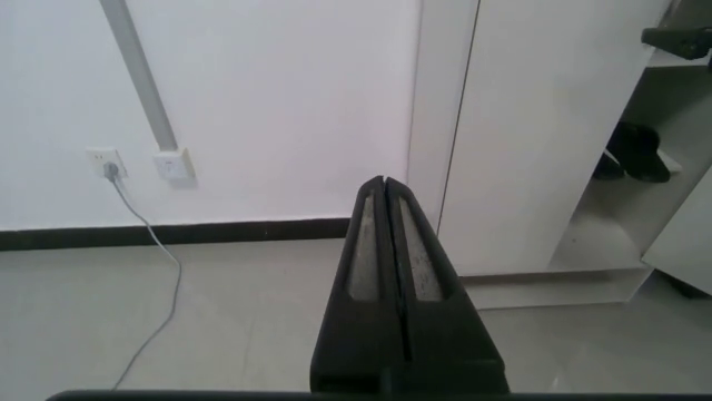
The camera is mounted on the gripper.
The image puts the spot at (551,64) at a depth of 40 cm.
In terms of distance to the camera, between the spot at (540,316) and the spot at (498,21) the larger belongs to the spot at (540,316).
The camera sees the spot at (688,137) at a depth of 54 cm.
The spot at (487,36) has a depth from the camera of 38 cm.
The depth of the spot at (347,176) is 75 cm.
The spot at (347,176) lies at a distance from the spot at (551,64) of about 43 cm.
The z-distance from the camera to the spot at (672,301) is 73 cm.
A straight line from the spot at (672,301) to the spot at (688,137) would be 38 cm long.
